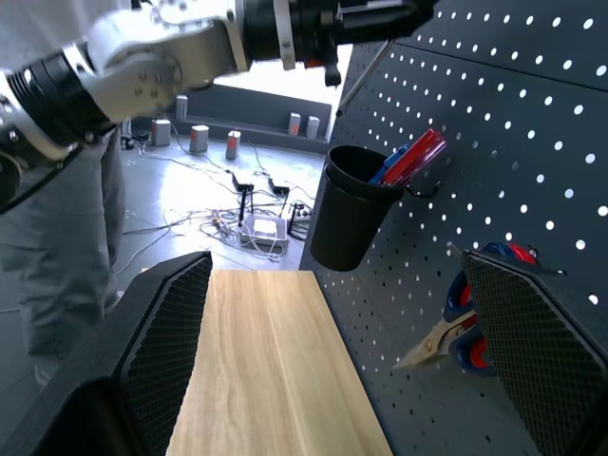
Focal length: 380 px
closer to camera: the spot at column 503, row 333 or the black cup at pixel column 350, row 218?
The spot at column 503, row 333.
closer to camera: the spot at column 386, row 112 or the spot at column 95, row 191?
The spot at column 386, row 112.
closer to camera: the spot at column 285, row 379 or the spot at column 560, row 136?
The spot at column 560, row 136.
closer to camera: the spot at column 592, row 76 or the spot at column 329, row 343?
The spot at column 592, row 76.
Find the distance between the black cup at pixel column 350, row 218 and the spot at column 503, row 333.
266 mm.
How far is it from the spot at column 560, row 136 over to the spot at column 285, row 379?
379 mm.
